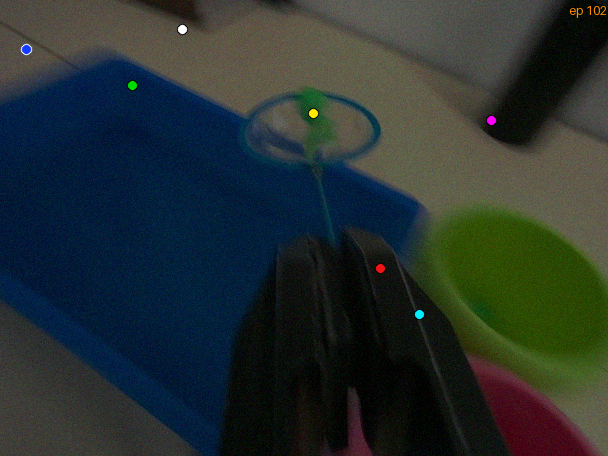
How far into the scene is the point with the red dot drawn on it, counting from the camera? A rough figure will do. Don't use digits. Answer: Seven centimetres
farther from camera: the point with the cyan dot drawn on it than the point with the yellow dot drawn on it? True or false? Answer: False
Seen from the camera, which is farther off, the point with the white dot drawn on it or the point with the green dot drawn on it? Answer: The point with the white dot drawn on it
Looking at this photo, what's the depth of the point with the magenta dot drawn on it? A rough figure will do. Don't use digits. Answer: Forty-seven centimetres
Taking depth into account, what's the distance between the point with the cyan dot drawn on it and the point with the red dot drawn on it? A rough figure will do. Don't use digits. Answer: One centimetre
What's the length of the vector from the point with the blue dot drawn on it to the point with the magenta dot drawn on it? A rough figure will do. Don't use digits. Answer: Fifty-six centimetres
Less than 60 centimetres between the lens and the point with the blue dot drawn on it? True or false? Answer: True
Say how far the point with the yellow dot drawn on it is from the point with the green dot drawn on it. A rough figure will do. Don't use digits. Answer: Twenty-two centimetres
